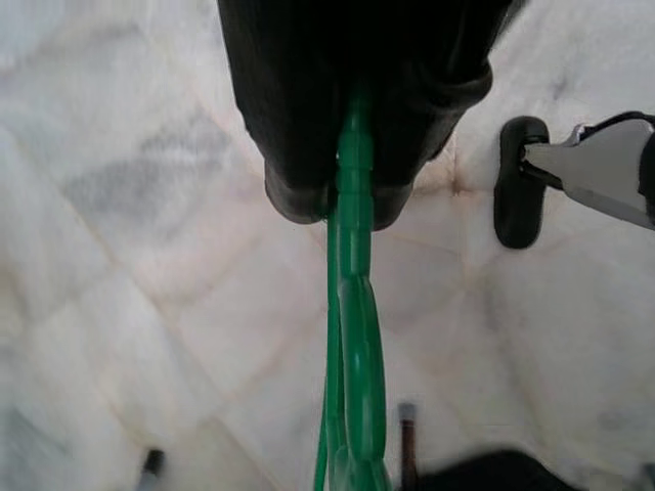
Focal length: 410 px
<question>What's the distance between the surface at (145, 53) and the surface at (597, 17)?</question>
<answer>roughly 672 mm</answer>
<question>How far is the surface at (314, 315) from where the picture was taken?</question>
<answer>roughly 625 mm</answer>
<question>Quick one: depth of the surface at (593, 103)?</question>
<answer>roughly 601 mm</answer>
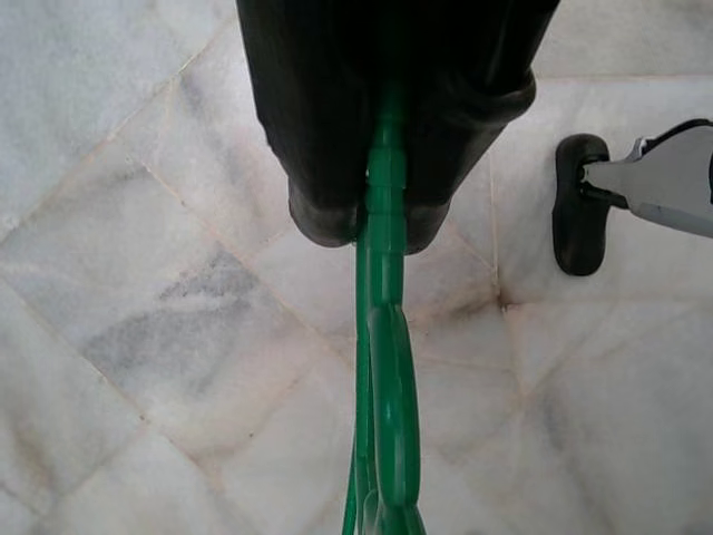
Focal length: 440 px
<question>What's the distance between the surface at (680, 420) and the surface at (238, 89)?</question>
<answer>roughly 780 mm</answer>
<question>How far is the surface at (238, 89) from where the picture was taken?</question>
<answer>roughly 612 mm</answer>
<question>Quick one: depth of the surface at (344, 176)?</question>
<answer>roughly 68 mm</answer>
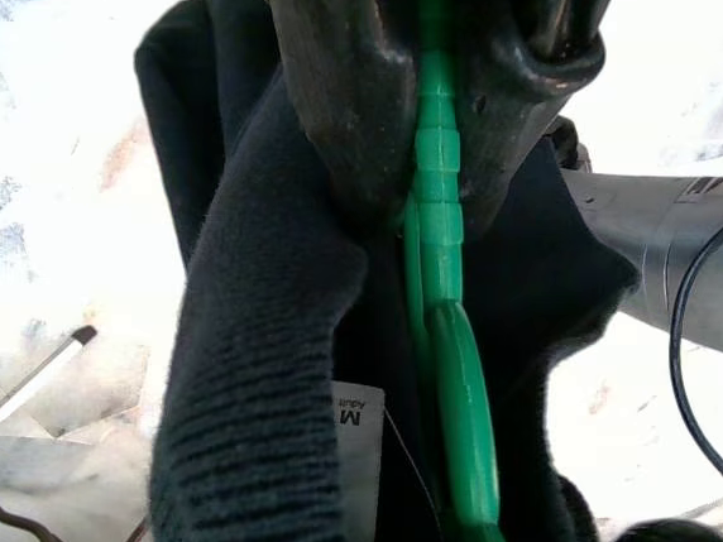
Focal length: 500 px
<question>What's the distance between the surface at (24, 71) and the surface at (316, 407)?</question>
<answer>roughly 849 mm</answer>
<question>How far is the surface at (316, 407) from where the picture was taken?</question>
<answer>roughly 64 mm</answer>
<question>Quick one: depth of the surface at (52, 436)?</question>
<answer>roughly 1070 mm</answer>
